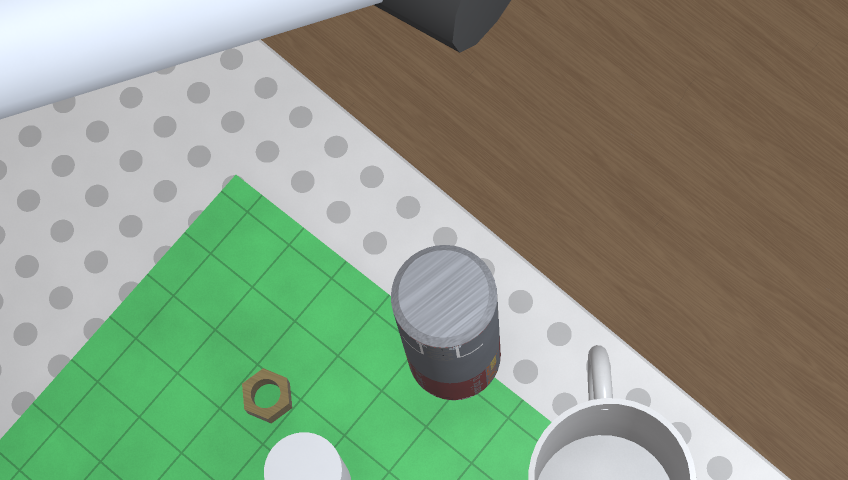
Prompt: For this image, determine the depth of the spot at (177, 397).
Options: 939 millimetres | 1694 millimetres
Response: 939 millimetres

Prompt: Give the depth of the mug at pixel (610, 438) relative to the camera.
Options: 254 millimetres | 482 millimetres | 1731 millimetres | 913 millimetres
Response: 913 millimetres

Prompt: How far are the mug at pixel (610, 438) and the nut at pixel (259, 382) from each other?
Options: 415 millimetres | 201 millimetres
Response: 201 millimetres

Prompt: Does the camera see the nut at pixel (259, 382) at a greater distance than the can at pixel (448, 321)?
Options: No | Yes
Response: Yes

